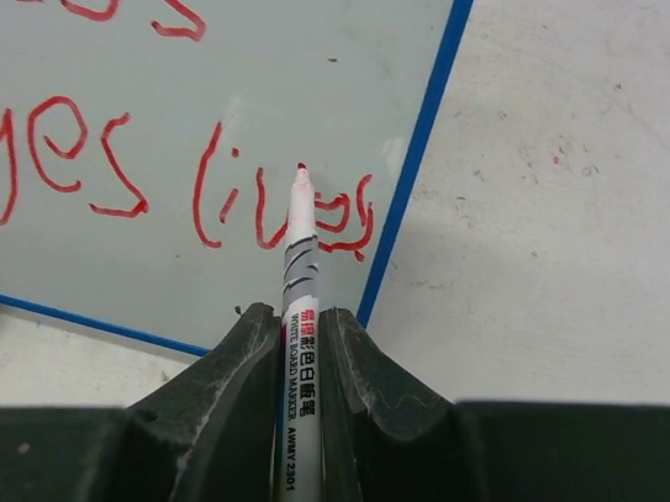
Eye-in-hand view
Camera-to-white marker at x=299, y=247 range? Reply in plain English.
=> 0.153 m from the camera.
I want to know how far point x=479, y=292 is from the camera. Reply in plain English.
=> Maybe 0.315 m.
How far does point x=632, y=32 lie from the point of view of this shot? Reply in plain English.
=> Approximately 0.378 m.
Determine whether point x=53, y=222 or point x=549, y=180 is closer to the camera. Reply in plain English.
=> point x=53, y=222
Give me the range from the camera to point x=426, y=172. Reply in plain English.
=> Roughly 0.334 m.
